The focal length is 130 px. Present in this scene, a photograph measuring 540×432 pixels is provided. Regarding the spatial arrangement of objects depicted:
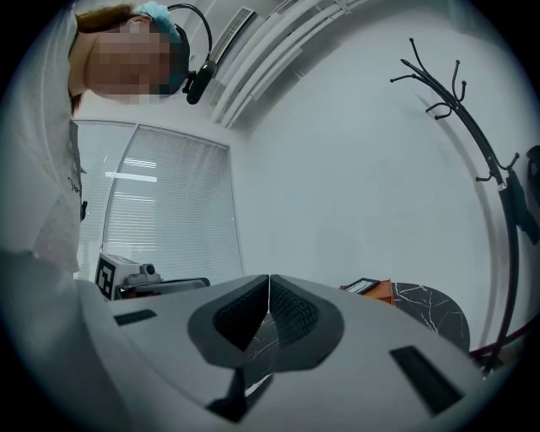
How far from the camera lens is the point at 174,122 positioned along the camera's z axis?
1.06m

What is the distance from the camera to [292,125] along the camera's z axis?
3.505ft

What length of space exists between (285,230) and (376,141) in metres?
0.93

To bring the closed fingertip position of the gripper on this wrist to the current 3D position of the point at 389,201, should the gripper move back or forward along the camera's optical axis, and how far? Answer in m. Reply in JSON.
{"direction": "forward", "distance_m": 0.425}

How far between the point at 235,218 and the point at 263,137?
1016 millimetres

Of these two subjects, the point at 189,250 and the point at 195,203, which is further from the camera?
the point at 195,203

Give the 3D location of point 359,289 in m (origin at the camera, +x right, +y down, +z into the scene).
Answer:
(0.369, 0.320, 0.415)

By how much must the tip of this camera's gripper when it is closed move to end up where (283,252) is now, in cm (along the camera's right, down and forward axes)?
(12.4, 30.3, 99.1)

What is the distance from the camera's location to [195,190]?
1041 millimetres

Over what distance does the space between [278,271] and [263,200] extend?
2.407 ft

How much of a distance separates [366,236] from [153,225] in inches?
56.82

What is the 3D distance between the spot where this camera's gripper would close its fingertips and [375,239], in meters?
0.76

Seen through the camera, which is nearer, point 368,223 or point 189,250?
point 368,223

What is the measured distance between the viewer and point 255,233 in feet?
4.14

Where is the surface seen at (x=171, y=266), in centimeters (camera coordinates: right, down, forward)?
(-73.4, 39.8, 76.3)

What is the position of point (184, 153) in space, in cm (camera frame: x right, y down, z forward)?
(-85.9, -59.3, 105.8)

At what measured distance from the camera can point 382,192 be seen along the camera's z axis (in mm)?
559

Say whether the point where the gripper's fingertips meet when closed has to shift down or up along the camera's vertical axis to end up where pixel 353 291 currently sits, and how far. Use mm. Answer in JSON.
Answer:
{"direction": "down", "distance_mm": 274}

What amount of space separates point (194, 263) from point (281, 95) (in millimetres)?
1958

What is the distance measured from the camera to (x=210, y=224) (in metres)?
1.04

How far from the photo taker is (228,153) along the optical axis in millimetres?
1383

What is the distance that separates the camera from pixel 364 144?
24.36 inches

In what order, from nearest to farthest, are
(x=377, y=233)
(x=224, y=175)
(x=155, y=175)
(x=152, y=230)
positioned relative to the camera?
(x=377, y=233) → (x=152, y=230) → (x=155, y=175) → (x=224, y=175)

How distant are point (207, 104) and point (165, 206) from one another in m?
1.67

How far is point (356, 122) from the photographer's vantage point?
0.64 m

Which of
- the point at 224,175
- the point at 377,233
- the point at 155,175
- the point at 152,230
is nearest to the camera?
the point at 377,233

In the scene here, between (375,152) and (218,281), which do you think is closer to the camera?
(375,152)
